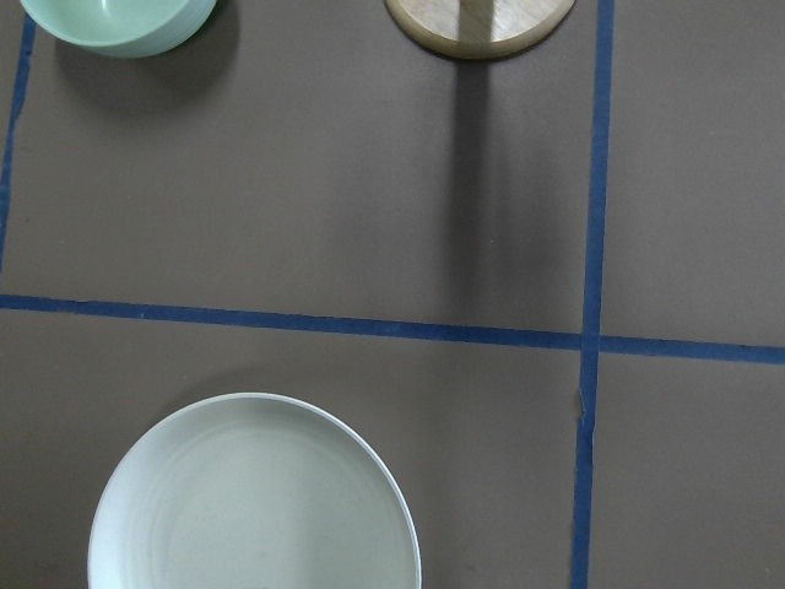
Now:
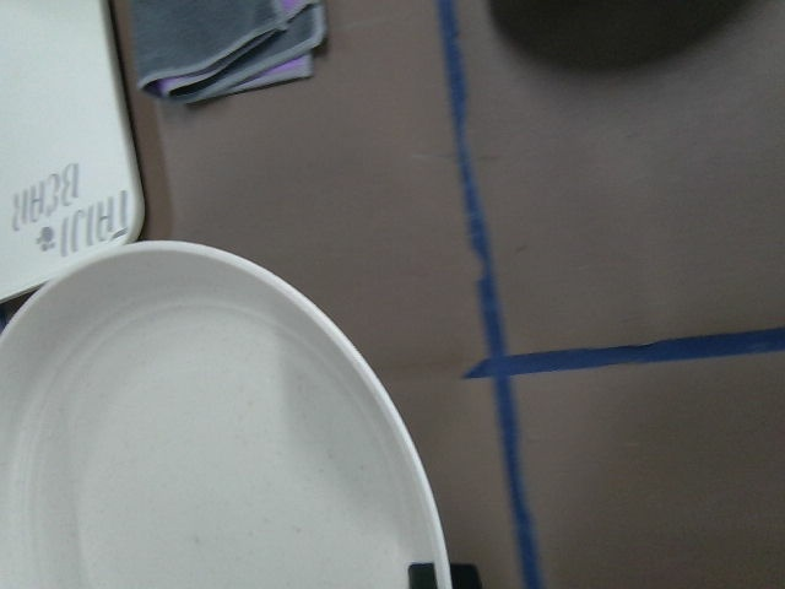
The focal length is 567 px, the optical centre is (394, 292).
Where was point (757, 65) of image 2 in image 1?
[155, 145]
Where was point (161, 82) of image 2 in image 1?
out of view
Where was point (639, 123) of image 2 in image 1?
[79, 163]
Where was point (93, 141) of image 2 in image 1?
out of view
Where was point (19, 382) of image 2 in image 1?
out of view
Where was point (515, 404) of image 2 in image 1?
out of view
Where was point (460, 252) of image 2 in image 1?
out of view
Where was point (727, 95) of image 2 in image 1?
[134, 160]
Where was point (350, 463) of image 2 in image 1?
out of view
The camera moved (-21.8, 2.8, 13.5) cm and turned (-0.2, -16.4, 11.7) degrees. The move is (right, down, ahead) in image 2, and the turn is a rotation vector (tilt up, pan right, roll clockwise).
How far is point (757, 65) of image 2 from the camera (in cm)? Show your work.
In image 1: (155, 145)
Lens distortion: small
Without the rotation = (155, 145) rotated by (0.2, 16.4, -11.7) degrees = (306, 186)
Disparity in x = 306 − 757 = -451 px
Pixels from centre = 306 − 394 = -88 px
Depth = (focal length × move right − pixels from centre × move ahead) / disparity = (567 × (-21.8) − (-88) × 13.5) / (-451) = (-12360.6 − (-1188)) / (-451) = -11172.6 / (-451) = 24.8 cm
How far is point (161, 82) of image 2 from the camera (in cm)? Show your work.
In image 1: out of view, so can't triangulate
Depth by eye ≈ 36.4 cm
